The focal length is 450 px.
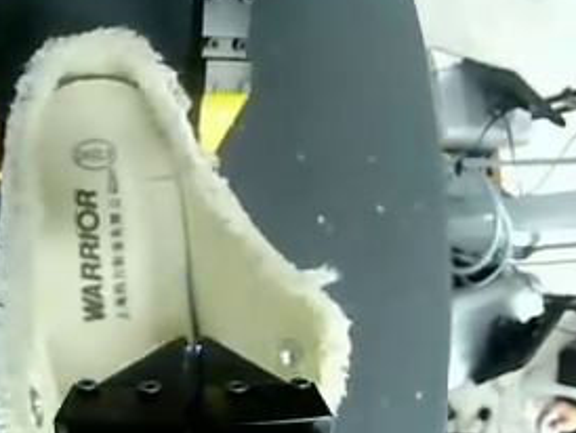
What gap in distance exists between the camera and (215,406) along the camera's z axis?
0.262ft

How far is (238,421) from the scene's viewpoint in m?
0.076

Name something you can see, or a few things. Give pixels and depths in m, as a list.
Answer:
- pale fabric insole (106, 259): 0.161 m

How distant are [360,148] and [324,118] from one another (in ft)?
0.096

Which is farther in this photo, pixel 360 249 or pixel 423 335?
pixel 423 335

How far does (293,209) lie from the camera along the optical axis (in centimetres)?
23.1

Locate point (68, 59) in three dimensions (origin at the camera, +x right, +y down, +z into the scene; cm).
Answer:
(-7.7, -5.6, 13.7)

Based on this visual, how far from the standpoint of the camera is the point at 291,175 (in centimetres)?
23.2

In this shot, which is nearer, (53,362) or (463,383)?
(53,362)

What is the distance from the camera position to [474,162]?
0.974 m

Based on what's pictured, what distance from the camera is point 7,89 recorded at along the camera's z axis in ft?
0.525

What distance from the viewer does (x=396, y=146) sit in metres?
0.275

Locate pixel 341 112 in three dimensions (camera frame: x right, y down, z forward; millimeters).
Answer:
(32, -59, 252)

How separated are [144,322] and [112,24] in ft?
0.456

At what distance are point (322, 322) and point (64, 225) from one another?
0.336ft

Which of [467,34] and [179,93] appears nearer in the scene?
[179,93]

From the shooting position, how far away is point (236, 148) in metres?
0.216

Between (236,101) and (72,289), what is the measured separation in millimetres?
99
